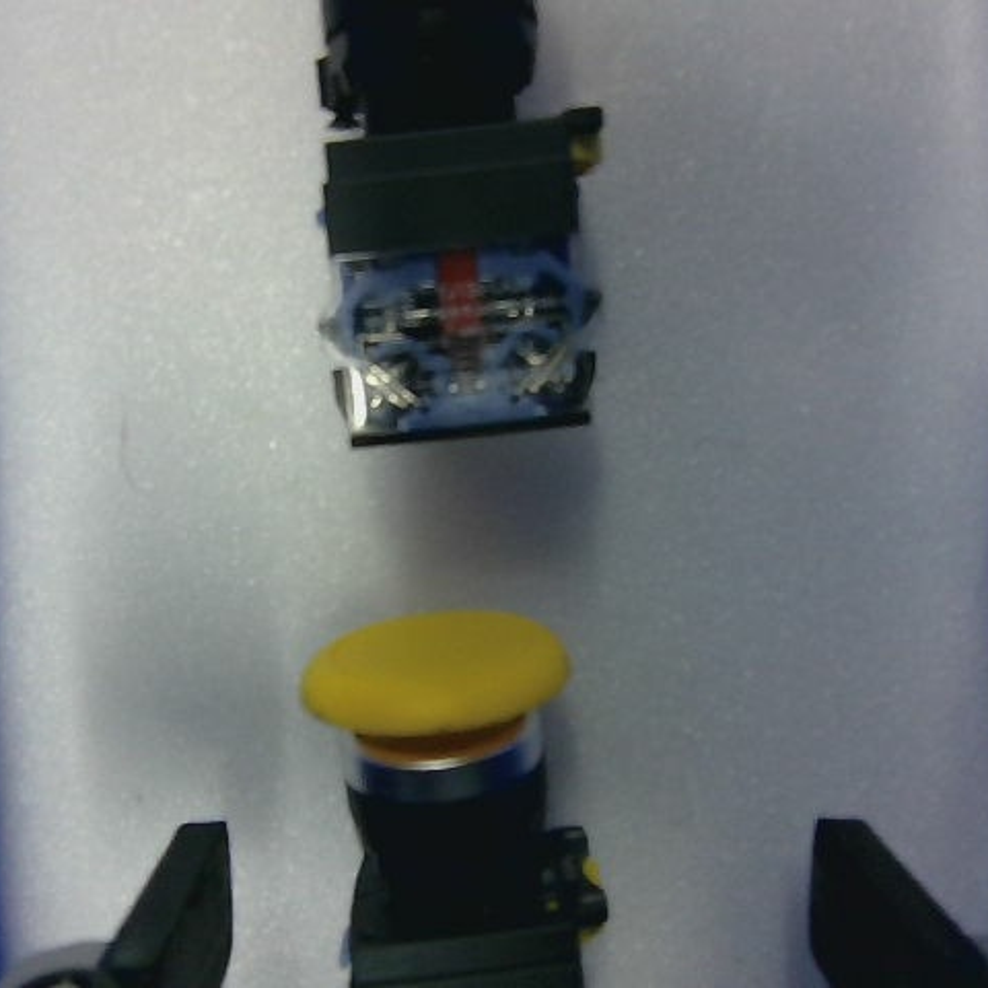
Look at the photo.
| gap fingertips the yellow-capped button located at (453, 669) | 4.6cm |
